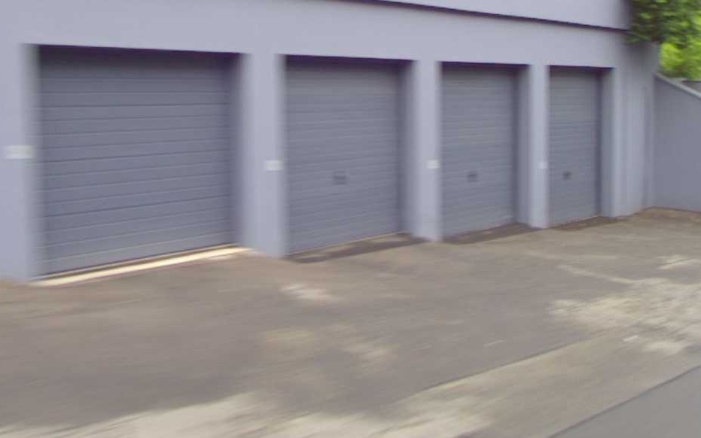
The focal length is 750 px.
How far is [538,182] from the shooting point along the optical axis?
1267cm

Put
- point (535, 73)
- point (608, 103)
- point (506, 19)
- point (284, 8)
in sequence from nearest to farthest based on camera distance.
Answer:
point (284, 8) < point (506, 19) < point (535, 73) < point (608, 103)

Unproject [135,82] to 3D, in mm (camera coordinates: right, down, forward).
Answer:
(-2183, -1334, 7344)

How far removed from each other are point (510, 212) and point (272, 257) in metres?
5.60

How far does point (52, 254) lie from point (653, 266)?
6.76 metres

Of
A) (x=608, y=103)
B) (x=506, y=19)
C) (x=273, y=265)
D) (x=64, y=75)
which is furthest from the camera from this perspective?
(x=608, y=103)

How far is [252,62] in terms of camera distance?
318 inches

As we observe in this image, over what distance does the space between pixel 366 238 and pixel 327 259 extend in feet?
4.06

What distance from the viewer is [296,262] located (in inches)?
317

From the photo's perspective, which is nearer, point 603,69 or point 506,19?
point 506,19

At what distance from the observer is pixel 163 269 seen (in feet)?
23.3

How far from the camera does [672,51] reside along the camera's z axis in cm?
1881

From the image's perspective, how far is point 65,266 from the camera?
697 cm

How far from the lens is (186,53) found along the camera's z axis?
25.3 feet

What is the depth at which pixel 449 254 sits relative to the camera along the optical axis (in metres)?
9.28

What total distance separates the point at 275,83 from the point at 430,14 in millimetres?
3018

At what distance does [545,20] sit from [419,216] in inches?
168

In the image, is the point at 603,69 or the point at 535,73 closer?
the point at 535,73

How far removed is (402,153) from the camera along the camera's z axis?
10.5 meters

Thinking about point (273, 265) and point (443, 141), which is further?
point (443, 141)

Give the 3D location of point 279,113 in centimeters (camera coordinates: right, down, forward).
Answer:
(-81, -116, 842)

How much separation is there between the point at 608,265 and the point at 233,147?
14.9 feet

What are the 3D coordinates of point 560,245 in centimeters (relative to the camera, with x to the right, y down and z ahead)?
(283, 33, 1066)
